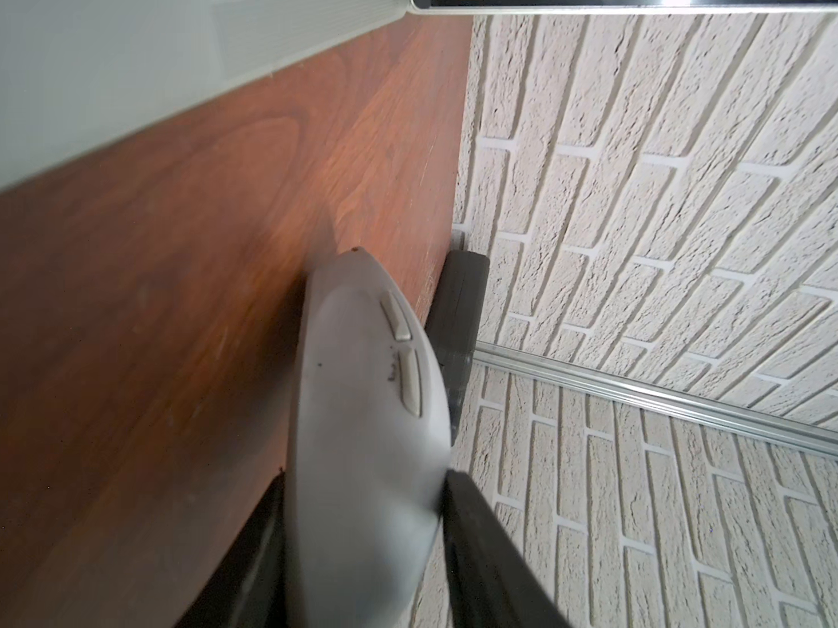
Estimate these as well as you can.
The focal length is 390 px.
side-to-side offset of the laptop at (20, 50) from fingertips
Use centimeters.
It's 4.2 centimeters left.
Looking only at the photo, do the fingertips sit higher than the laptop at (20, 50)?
No.
